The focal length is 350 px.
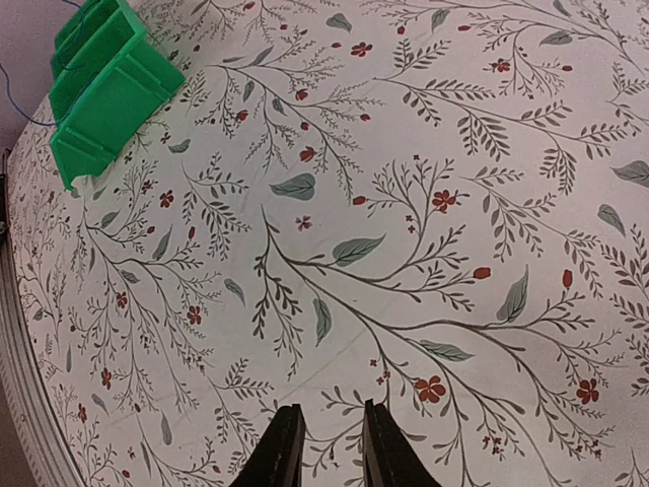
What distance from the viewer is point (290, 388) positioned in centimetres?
19.3

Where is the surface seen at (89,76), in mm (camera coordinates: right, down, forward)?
(-279, -194, 310)

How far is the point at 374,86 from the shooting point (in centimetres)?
22.9

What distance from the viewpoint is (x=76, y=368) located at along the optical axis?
0.265 metres

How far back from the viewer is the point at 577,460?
12.6 centimetres

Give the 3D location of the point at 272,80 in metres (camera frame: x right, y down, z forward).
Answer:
(-0.044, -0.133, 0.264)

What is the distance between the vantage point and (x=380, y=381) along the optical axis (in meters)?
0.177

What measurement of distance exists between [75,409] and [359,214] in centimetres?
33.0

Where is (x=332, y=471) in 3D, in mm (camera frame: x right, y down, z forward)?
(4, 134, 171)

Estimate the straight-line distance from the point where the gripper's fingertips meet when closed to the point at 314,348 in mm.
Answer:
102

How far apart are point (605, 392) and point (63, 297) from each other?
466mm

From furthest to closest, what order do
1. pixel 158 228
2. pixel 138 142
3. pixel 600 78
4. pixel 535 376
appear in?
pixel 138 142 → pixel 158 228 → pixel 600 78 → pixel 535 376

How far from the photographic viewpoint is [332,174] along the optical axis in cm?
22.1

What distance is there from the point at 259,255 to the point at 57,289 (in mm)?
275

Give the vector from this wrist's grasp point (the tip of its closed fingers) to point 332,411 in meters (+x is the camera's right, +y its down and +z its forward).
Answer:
(0.002, 0.045, 0.088)

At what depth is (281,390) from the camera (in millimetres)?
194

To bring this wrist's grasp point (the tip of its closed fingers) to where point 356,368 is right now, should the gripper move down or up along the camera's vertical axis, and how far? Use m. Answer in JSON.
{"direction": "down", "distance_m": 0.019}

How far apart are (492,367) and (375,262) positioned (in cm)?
8.8

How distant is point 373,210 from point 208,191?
130 millimetres

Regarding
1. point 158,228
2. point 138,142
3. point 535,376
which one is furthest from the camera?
point 138,142

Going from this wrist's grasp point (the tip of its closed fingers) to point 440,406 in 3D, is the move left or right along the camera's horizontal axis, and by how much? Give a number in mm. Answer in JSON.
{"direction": "right", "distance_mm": 60}

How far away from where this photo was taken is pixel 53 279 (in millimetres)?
313

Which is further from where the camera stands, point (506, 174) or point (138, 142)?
point (138, 142)

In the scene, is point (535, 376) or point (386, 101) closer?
point (535, 376)

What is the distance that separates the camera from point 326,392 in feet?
0.608

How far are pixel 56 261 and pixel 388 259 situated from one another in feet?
1.220

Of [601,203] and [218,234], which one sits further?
[218,234]
